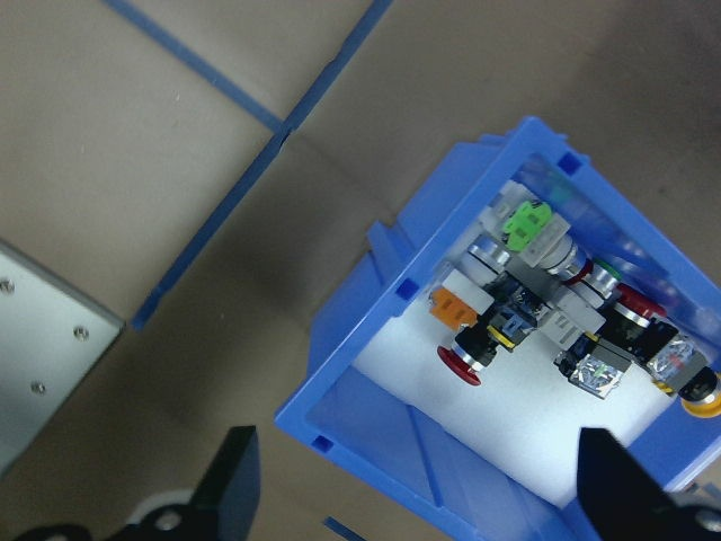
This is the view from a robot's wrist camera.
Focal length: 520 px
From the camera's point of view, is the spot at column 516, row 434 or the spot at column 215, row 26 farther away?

spot at column 516, row 434

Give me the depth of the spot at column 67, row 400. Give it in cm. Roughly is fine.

41

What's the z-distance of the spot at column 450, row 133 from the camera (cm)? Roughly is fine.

37

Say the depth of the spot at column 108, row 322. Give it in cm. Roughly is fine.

39

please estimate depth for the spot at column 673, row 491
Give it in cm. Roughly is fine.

40

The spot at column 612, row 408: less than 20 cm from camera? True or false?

false

